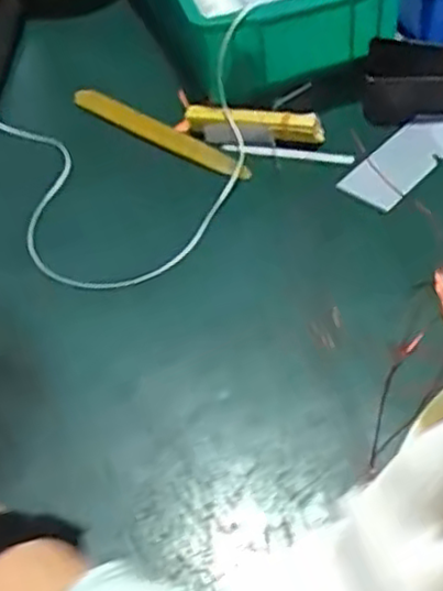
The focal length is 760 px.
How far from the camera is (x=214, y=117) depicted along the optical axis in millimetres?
576

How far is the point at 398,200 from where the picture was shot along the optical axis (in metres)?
0.528

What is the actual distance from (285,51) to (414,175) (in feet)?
0.459

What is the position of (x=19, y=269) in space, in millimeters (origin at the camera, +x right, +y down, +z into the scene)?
(-126, -15, 500)

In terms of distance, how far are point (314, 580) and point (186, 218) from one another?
36.7 centimetres

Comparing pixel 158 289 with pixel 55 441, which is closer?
pixel 55 441

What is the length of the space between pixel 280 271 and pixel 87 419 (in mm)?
157

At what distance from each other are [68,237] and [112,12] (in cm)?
25.3

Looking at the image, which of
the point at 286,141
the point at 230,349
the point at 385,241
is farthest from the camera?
the point at 286,141

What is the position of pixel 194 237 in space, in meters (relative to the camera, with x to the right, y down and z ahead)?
(-0.017, -0.037, 0.509)

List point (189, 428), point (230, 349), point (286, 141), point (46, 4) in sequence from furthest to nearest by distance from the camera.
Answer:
point (46, 4) > point (286, 141) > point (230, 349) > point (189, 428)

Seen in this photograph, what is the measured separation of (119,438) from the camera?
1.339ft

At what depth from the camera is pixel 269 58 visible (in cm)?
58.5

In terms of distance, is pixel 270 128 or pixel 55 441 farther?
pixel 270 128

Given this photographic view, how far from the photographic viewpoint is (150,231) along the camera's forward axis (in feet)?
1.683

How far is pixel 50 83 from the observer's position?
686 mm

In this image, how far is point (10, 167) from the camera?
1.851ft

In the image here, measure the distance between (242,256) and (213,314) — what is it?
0.050m

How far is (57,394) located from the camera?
17.10 inches

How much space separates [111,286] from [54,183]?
0.109 m

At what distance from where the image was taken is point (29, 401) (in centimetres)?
43.5

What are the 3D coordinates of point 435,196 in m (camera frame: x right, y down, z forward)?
(0.150, -0.069, 0.523)
